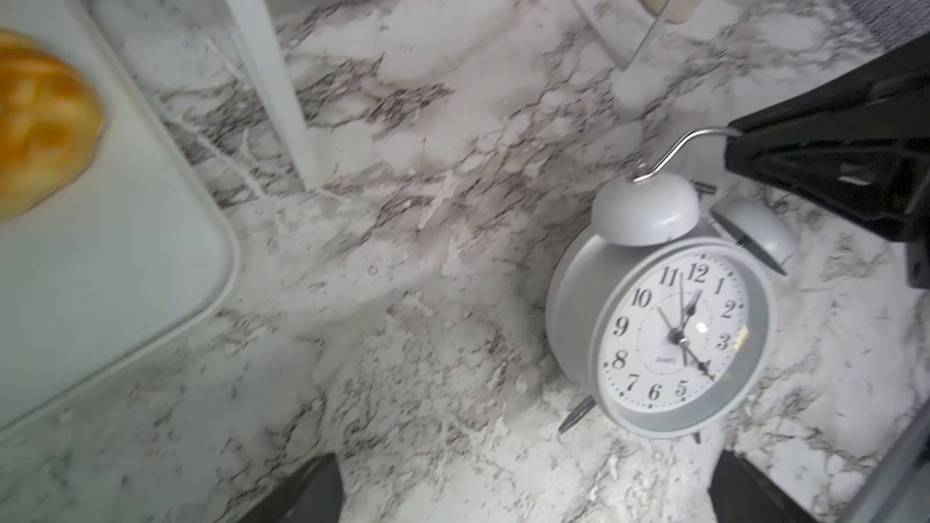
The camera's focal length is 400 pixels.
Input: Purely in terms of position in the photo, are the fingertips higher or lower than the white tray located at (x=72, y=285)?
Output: The fingertips are lower in the photo.
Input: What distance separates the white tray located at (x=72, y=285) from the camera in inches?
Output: The camera is 7.5 in from the white tray.
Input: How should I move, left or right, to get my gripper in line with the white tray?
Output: The white tray? left.
